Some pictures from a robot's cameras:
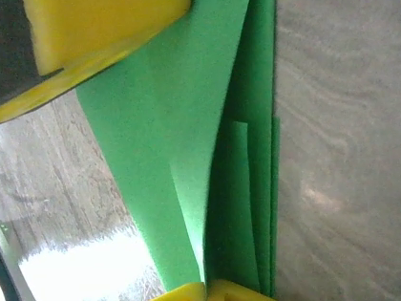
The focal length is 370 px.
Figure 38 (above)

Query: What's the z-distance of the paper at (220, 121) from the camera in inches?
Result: 3.5
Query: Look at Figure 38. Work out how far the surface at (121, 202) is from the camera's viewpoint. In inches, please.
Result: 5.4
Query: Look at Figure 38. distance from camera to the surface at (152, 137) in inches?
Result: 4.5
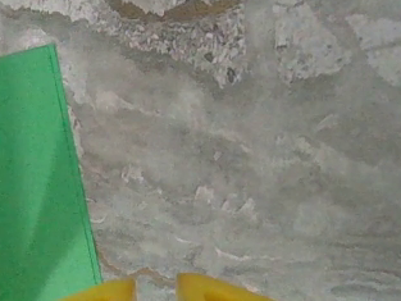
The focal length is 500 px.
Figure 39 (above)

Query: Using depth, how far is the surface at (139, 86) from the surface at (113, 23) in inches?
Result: 0.7
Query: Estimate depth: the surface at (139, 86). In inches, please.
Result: 5.0
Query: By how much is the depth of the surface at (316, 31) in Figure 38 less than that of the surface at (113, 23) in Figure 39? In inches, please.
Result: 2.3
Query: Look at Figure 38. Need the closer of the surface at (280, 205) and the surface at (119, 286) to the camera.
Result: surface at (280, 205)
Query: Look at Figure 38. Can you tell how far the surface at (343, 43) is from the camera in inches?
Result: 2.5
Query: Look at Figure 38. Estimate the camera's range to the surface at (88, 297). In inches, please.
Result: 7.2
